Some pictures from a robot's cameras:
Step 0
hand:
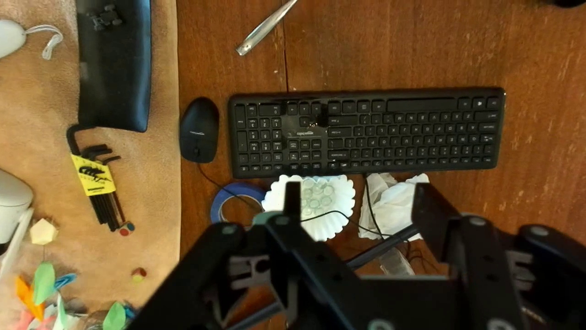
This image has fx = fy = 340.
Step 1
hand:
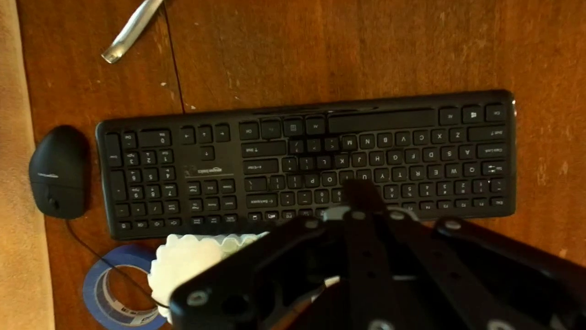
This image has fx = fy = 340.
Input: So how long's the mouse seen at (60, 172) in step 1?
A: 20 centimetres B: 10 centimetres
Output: B: 10 centimetres
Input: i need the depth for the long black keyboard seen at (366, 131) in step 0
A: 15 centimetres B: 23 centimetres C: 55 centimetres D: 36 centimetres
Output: C: 55 centimetres
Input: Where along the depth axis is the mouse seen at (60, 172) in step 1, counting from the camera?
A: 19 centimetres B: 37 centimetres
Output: B: 37 centimetres
